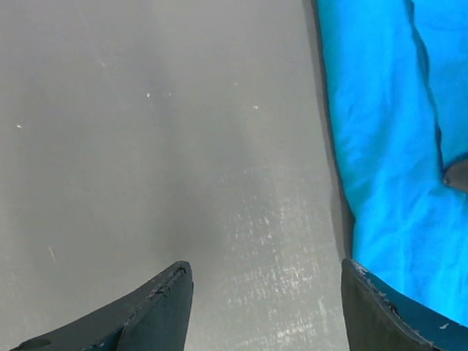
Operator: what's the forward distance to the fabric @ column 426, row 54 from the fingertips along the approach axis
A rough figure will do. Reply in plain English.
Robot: The fingertips would draw level with the fabric @ column 426, row 54 after a forward move of 139 millimeters.
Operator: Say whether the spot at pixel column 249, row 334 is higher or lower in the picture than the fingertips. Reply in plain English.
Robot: The spot at pixel column 249, row 334 is lower in the picture.
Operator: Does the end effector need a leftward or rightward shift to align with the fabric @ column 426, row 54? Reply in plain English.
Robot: To grasp the fabric @ column 426, row 54, the jaws have to slide right.
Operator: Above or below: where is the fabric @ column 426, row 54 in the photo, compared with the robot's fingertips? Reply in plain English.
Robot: The fabric @ column 426, row 54 appears above the robot's fingertips in the photo.
